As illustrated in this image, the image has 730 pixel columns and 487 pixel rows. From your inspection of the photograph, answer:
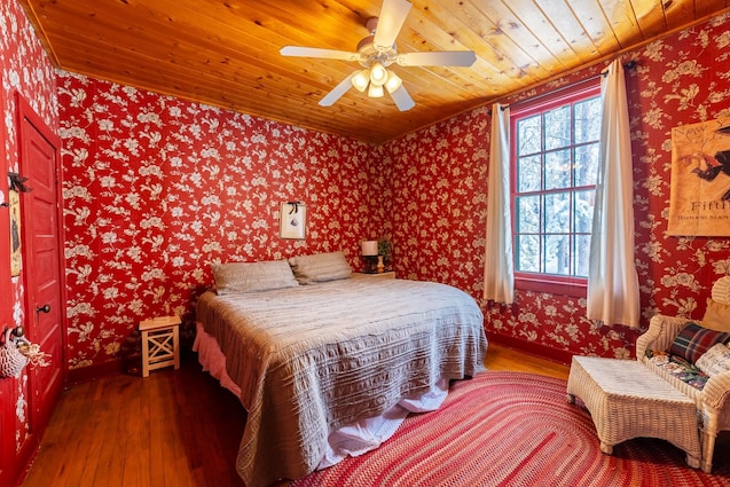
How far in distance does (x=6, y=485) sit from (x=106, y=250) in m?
1.70

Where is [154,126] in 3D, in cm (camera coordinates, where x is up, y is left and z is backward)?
(103, 187, -273)

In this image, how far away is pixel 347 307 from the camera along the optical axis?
211 centimetres

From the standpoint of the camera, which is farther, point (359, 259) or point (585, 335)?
point (359, 259)

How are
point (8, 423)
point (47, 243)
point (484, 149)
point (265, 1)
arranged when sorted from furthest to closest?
point (484, 149), point (47, 243), point (265, 1), point (8, 423)

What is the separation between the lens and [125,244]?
2619mm

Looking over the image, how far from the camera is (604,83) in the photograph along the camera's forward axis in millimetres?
2323

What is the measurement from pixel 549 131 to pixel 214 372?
3449 millimetres

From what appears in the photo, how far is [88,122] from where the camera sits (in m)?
2.46

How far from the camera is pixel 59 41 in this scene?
202 centimetres

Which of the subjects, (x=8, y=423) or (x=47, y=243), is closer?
(x=8, y=423)

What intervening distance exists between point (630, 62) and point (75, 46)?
152 inches

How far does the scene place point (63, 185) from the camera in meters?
2.36

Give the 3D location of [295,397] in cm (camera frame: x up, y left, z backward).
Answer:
(-69, 31, -139)

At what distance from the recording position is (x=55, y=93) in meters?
2.31

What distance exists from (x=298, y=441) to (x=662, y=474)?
1716mm

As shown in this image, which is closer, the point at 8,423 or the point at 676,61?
the point at 8,423

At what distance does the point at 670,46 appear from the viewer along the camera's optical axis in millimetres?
2080

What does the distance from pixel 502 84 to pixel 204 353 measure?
3410 mm

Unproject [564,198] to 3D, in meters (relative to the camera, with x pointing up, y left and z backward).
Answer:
(0.40, -1.77, -2.73)

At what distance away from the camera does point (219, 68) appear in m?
2.37

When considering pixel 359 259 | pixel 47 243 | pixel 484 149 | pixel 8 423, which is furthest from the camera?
pixel 359 259

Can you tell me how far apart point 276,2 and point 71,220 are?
224 cm
